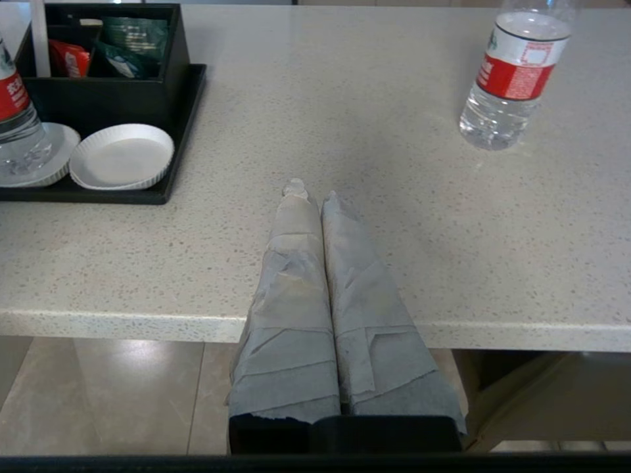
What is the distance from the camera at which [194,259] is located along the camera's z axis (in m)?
0.35

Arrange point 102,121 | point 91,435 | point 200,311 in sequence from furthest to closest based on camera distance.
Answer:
point 91,435 → point 102,121 → point 200,311

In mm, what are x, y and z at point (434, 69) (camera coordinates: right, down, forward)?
(151, -216, 572)

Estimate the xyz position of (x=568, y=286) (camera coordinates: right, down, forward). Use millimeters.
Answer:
(198, 40, 356)

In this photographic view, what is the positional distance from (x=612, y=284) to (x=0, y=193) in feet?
1.75

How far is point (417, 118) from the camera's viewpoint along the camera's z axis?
0.50 meters

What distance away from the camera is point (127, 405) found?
0.95m

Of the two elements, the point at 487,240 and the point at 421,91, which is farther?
the point at 421,91

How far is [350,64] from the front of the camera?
22.60 inches

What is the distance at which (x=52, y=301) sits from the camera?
0.31 metres

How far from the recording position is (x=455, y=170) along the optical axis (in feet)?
1.46

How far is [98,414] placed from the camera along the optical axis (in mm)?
931

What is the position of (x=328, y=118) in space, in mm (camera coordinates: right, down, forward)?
(11, -133, 493)

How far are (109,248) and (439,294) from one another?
0.28 metres

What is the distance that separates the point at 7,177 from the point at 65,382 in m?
0.79

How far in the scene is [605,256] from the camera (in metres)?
0.38

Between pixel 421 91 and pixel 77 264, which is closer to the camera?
pixel 77 264

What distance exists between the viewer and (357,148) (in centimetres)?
45.9

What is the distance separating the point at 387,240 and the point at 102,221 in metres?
0.26

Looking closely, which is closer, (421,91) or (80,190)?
(80,190)

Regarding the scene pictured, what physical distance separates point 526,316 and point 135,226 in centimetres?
33.0

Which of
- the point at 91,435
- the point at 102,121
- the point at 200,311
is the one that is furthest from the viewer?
the point at 91,435

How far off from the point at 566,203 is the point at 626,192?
0.06 metres
